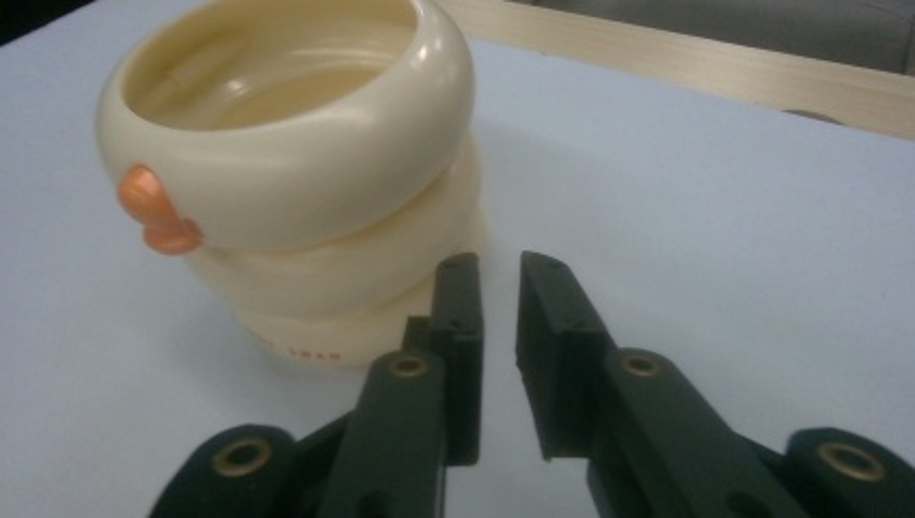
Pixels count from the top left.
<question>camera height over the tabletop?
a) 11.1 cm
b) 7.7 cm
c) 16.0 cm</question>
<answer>c</answer>
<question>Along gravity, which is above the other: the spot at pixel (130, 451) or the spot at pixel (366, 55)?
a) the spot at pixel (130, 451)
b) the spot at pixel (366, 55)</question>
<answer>b</answer>
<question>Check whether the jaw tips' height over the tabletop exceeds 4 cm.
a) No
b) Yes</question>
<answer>b</answer>
